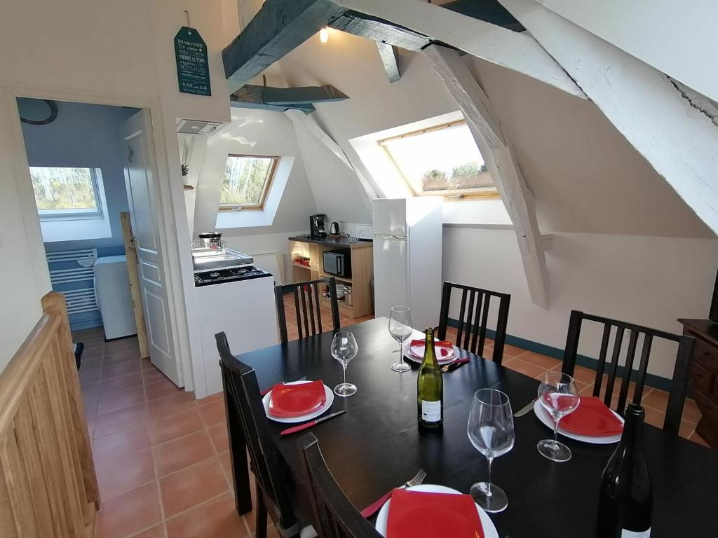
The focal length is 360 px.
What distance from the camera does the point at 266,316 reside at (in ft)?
9.63

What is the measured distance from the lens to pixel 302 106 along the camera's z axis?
379cm

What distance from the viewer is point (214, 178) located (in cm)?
423

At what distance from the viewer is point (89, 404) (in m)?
2.65

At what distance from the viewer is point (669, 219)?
238 centimetres

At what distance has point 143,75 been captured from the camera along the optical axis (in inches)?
90.3

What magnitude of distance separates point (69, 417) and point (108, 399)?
1.42 meters

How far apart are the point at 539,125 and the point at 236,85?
2.12m

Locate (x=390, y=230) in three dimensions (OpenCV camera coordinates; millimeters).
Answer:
(317, -388, 3682)

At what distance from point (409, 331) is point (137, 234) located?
2600 mm

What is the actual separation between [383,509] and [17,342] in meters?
2.43

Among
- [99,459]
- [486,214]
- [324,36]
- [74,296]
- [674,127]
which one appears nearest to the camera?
[674,127]

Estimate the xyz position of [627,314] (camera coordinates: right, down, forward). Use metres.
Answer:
(2.05, 0.35, 2.77)

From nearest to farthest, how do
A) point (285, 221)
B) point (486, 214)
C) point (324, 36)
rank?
point (324, 36)
point (486, 214)
point (285, 221)

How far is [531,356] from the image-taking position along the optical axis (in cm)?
328

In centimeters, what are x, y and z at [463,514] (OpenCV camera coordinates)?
(23, 53, 79)

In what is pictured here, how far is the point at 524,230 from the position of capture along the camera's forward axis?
9.16 ft

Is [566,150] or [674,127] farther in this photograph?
[566,150]

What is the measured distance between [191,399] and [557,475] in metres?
2.51

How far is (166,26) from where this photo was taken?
231 centimetres

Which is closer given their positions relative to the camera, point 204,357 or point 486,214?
point 204,357

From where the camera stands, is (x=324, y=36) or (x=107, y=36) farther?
(x=324, y=36)

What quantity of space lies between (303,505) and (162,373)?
2.55 m
